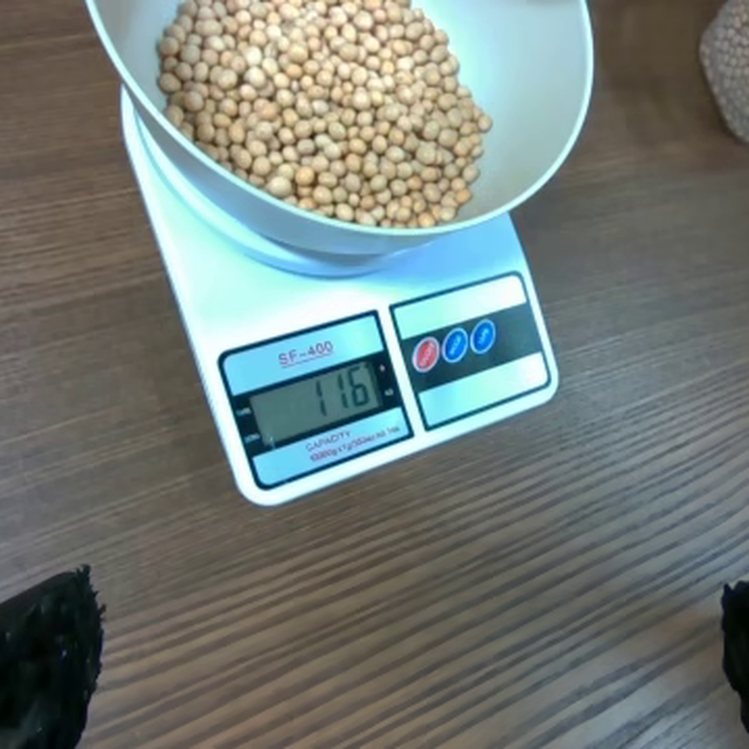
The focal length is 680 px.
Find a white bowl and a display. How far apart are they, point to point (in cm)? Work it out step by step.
White bowl: at (521, 40), depth ≈ 26.5 cm
Display: at (308, 404), depth ≈ 26.8 cm
Difference in the image plane ≈ 16.6 cm
Depth difference = 26.8 - 26.5 = 0.3 cm
Distance = √(difference in the image plane² + depth difference²) = √(16.6² + 0.3²) = 16.6 cm
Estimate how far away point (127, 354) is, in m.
0.264
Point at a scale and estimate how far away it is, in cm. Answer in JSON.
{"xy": [373, 352], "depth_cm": 28.0}
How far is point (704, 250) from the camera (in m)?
0.381
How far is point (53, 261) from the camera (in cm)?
26.0
